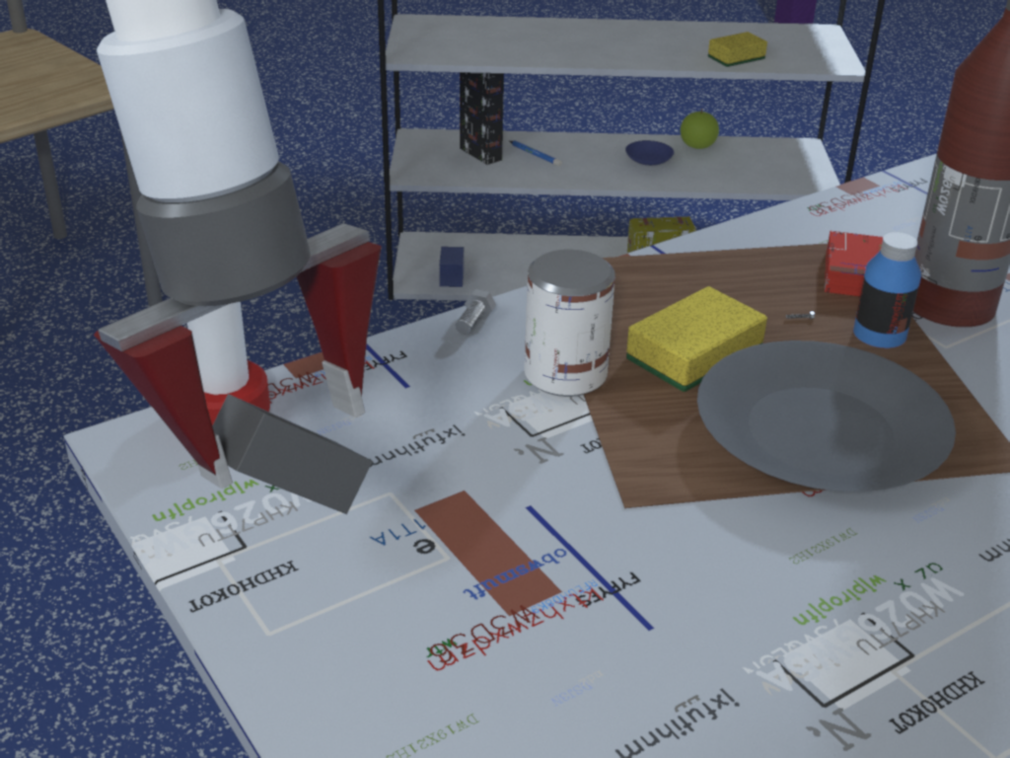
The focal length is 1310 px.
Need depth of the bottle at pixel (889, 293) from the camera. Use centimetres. 118.9 cm
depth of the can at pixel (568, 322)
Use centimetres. 109.8 cm
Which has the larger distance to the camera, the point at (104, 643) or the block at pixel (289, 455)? The point at (104, 643)
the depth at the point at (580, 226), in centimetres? 294.0 cm
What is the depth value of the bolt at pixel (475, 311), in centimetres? 122.7 cm
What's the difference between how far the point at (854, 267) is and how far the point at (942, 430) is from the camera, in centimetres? 20.6 cm
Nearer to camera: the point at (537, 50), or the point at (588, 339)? The point at (588, 339)
